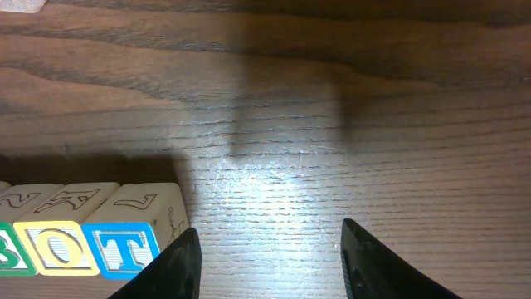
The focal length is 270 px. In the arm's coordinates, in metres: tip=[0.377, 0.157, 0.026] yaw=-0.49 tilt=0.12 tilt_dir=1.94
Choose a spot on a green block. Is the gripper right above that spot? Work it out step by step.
Green block: at (15, 262)
Where the gripper would land: (269, 196)
Error right in the picture: about -0.109 m
Error up in the picture: about -0.022 m
Picture right, in the arm's axes = (cos(yaw), sin(yaw)) = (cos(-0.49), sin(-0.49)) = (0.882, -0.471)
Picture up, in the arm's axes = (-sin(yaw), cos(yaw)) = (0.471, 0.882)
Move = error right * picture right + error up * picture up = -0.109 * (0.882, -0.471) + (-0.022) * (0.471, 0.882) = (-0.106, 0.032) m
Target = tip + move = (0.377, 0.157) + (-0.106, 0.032) = (0.271, 0.189) m
Distance to move = sqrt((-0.106)^2 + 0.032^2) = 0.111 m
Lined up (within 0.02 m)? 0.111 >= 0.02, so no
